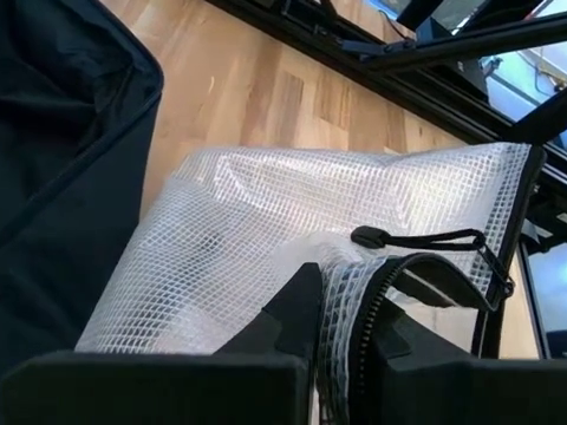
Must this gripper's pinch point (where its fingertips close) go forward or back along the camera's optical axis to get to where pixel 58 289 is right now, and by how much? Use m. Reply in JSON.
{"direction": "forward", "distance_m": 0.074}

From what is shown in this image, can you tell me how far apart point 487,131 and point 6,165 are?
0.54 m

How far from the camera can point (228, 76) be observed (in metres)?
0.37

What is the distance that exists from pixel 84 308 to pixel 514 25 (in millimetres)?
475

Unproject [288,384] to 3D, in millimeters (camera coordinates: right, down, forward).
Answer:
(0, 15, 34)

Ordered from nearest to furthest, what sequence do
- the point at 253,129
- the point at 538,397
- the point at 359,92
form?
the point at 538,397, the point at 253,129, the point at 359,92

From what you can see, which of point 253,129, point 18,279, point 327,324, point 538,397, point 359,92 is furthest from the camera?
point 359,92

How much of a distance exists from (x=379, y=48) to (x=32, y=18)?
345 mm

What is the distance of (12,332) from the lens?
0.17m

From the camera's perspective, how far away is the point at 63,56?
240 millimetres

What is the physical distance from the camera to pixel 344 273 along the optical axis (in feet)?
0.29

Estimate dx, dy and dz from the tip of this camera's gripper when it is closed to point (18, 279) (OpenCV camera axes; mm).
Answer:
(-135, 11, 69)

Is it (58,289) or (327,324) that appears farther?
(58,289)

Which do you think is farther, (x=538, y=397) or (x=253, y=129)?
(x=253, y=129)

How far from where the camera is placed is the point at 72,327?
0.18 metres

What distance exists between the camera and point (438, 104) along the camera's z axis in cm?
48.8

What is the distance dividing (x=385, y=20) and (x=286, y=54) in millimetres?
234

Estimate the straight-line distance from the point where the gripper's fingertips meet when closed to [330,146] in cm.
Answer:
28.7

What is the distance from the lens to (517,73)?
109.44 inches

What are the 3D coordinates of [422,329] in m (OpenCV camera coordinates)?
(0.024, 0.020, 0.066)

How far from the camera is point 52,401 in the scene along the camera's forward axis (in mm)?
35

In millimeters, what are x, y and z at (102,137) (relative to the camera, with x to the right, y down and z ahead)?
(-102, -42, 215)

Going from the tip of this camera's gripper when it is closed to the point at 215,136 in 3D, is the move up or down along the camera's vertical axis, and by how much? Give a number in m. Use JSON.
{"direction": "up", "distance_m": 0.084}

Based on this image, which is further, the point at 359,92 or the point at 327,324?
the point at 359,92

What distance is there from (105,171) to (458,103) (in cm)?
47.4

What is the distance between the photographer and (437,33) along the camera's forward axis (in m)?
0.53

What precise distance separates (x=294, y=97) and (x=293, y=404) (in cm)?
38.4
